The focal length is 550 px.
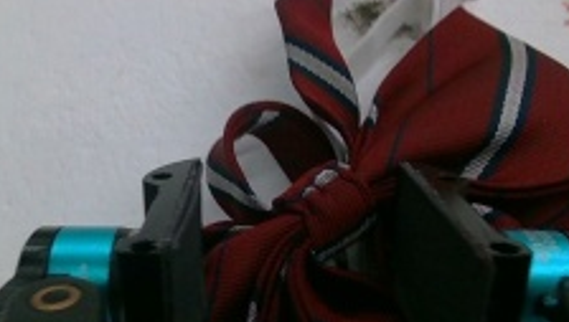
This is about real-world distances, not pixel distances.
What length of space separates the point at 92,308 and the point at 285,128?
6.9cm

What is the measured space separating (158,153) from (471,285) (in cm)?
8.8

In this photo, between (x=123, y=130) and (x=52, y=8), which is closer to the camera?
(x=123, y=130)

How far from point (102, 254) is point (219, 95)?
8.1 centimetres

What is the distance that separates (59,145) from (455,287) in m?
0.10

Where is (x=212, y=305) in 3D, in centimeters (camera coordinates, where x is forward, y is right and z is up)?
(9.2, -1.2, -2.5)

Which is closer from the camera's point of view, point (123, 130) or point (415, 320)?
point (415, 320)

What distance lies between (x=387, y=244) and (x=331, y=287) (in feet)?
0.05

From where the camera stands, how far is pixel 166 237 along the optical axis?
0.241ft

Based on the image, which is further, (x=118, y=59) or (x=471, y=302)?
(x=118, y=59)

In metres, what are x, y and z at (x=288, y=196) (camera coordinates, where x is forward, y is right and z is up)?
(0.101, 0.000, -0.007)

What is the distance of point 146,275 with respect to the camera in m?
0.07

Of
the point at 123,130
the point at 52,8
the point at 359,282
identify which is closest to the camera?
the point at 359,282

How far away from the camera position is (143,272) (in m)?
0.07

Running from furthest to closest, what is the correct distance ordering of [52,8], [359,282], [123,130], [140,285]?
[52,8] → [123,130] → [359,282] → [140,285]

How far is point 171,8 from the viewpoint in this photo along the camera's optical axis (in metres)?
0.17

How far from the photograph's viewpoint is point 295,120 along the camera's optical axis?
122 mm

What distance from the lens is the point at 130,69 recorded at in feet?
0.51

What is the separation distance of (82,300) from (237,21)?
0.12 metres

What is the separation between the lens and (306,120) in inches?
4.77

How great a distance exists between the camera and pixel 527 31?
0.17 m

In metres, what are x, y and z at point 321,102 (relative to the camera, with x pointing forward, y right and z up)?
(0.118, 0.008, 0.012)

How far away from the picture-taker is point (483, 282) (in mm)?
72
